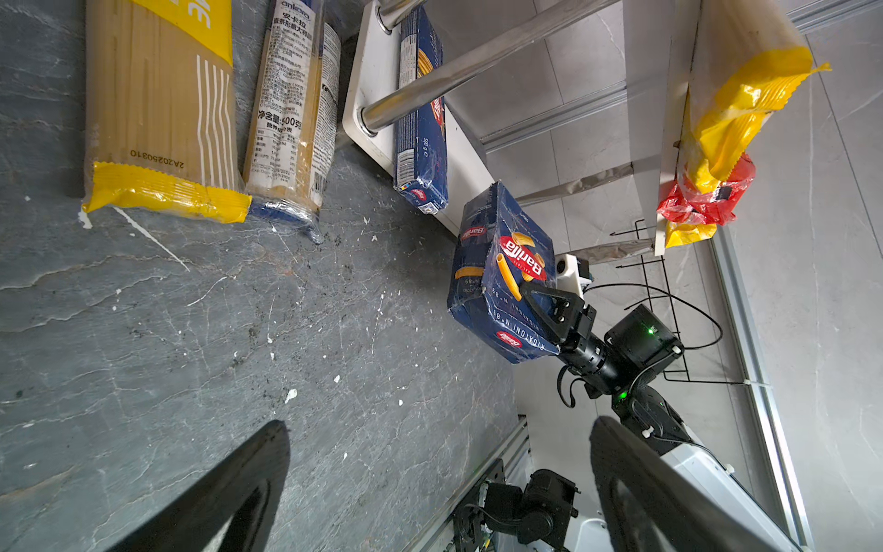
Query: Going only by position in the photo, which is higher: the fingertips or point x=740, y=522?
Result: the fingertips
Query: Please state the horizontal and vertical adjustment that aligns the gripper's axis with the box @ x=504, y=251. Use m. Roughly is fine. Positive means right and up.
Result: [0.08, -0.08]
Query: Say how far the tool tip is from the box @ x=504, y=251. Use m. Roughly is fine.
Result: 0.31
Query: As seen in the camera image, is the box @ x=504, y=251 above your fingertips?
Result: yes
